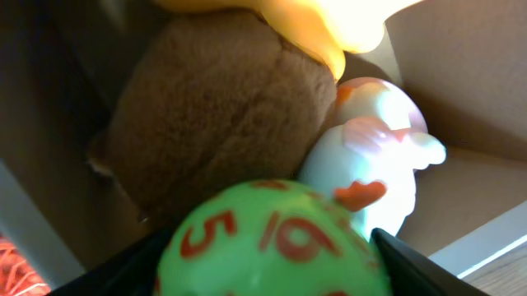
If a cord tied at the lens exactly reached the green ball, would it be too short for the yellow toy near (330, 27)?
Yes.
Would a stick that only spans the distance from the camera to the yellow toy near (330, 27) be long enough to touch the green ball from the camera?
Yes.
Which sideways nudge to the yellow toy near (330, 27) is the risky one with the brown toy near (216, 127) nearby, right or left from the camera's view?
Left.
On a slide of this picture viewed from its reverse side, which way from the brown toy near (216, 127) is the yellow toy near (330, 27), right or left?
Left.
